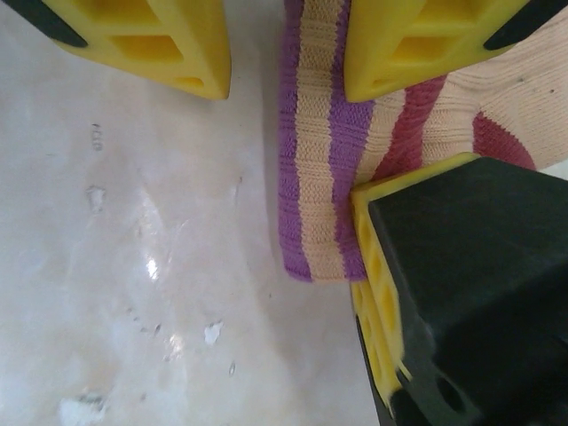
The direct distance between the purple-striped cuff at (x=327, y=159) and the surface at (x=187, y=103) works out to 4.5 cm.
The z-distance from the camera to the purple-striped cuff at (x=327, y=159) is 10.2 cm.
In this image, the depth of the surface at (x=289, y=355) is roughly 13.0 cm.
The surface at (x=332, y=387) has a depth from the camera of 14.0 cm.
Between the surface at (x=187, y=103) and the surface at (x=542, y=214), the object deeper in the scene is the surface at (x=187, y=103).
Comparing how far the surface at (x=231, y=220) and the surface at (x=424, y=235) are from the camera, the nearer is the surface at (x=424, y=235).
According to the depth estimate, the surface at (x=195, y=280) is 11.1 cm from the camera.
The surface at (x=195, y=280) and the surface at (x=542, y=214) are 9.4 cm apart.
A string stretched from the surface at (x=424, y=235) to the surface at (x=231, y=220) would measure 6.3 cm.
